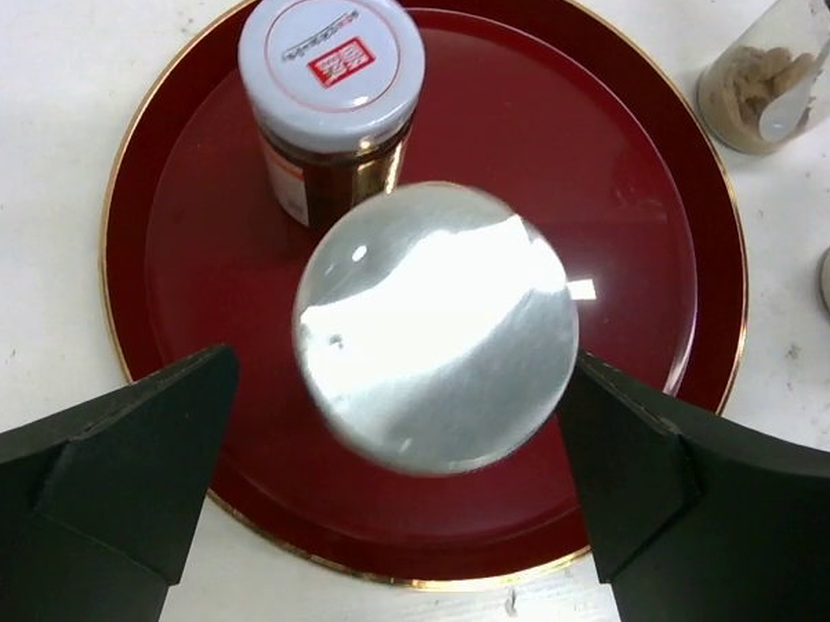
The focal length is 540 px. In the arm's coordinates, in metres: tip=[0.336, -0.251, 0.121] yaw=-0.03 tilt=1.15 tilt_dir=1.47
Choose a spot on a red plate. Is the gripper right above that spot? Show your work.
Red plate: at (546, 111)
Going straight down, the gripper lands at: (391, 357)
Offset right in the image ≈ 0.098 m
Offset up in the image ≈ 0.154 m
Image right, in the arm's axes = (cos(yaw), sin(yaw)) = (cos(-0.03), sin(-0.03)) = (1.000, -0.030)
Image up, in the arm's axes = (-sin(yaw), cos(yaw)) = (0.030, 1.000)
Move = offset right * image right + offset up * image up = 0.098 * (1.000, -0.030) + 0.154 * (0.030, 1.000) = (0.103, 0.151) m
Target = tip + move = (0.336, -0.251) + (0.103, 0.151) = (0.439, -0.100) m
Length of the move = sqrt(0.103^2 + 0.151^2) = 0.183 m
Lined up (within 0.02 m)? 0.183 >= 0.02, so no
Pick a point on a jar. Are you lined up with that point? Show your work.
Jar: at (330, 51)
Going straight down, the gripper lands at: (391, 357)
Offset right in the image ≈ -0.020 m
Offset up in the image ≈ 0.101 m
Image right, in the arm's axes = (cos(yaw), sin(yaw)) = (cos(-0.03), sin(-0.03)) = (1.000, -0.030)
Image up, in the arm's axes = (-sin(yaw), cos(yaw)) = (0.030, 1.000)
Move = offset right * image right + offset up * image up = -0.020 * (1.000, -0.030) + 0.101 * (0.030, 1.000) = (-0.017, 0.102) m
Target = tip + move = (0.336, -0.251) + (-0.017, 0.102) = (0.319, -0.149) m
Length of the move = sqrt((-0.017)^2 + 0.102^2) = 0.103 m
Lined up (within 0.02 m)? 0.103 >= 0.02, so no
